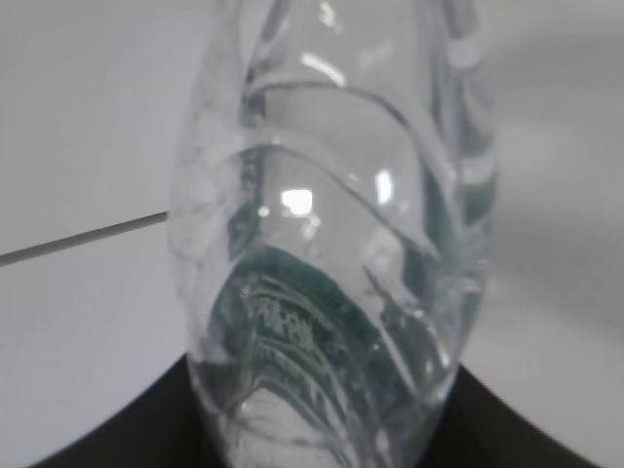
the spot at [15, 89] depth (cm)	33
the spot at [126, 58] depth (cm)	37
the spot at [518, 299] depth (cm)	26
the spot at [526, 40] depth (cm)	22
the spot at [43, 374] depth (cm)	36
